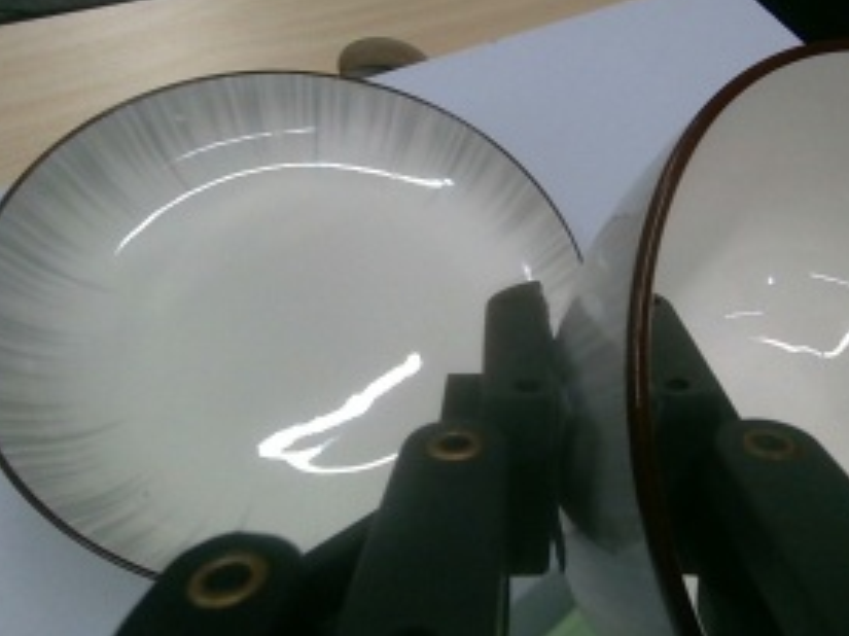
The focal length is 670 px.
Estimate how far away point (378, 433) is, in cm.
21.1
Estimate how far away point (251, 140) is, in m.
0.244
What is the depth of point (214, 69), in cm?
30.7
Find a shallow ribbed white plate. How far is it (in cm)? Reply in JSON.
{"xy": [251, 248], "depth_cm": 23.1}
